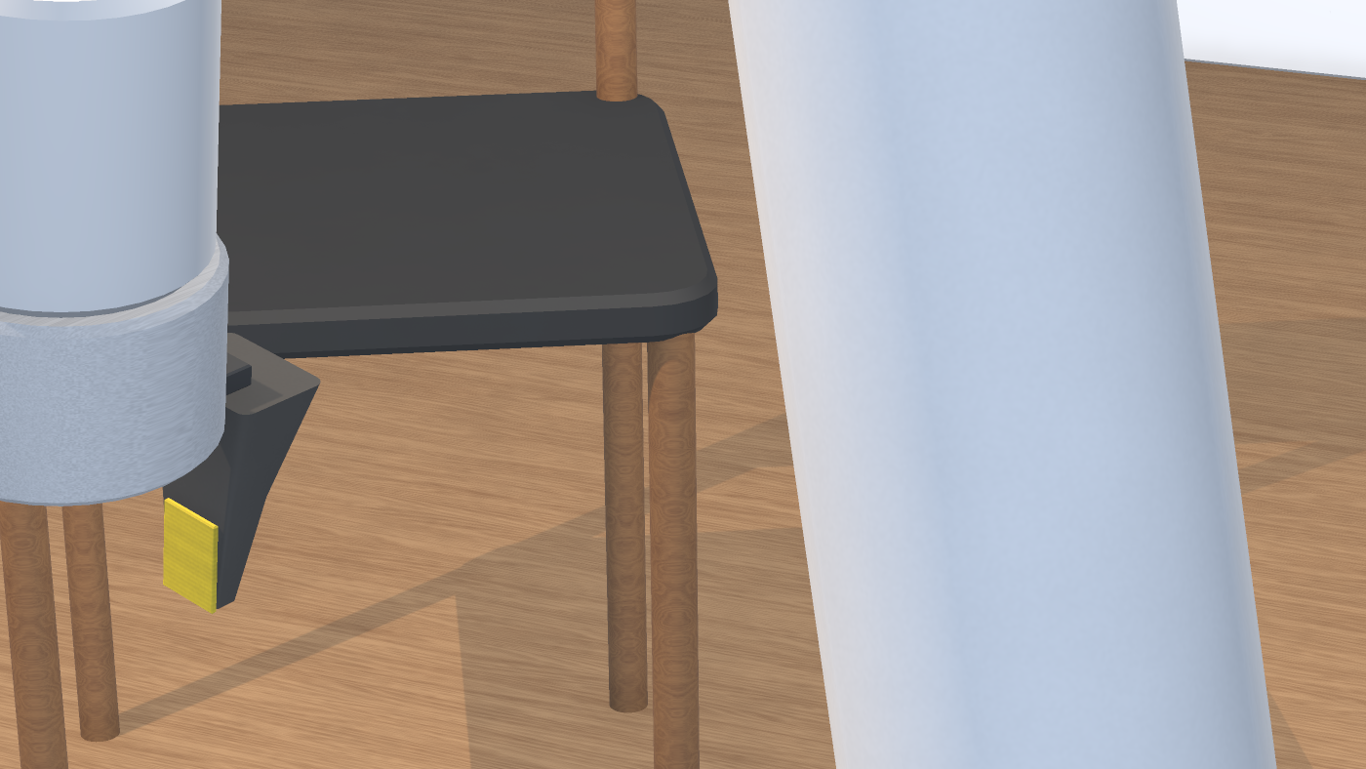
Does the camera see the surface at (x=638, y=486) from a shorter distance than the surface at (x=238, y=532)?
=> nope
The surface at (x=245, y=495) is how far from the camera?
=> 33.4 inches
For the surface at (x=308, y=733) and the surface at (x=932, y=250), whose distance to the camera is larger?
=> the surface at (x=308, y=733)
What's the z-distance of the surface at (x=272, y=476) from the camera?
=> 33.5 inches
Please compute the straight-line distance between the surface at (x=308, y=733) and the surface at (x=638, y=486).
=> 11.7 inches
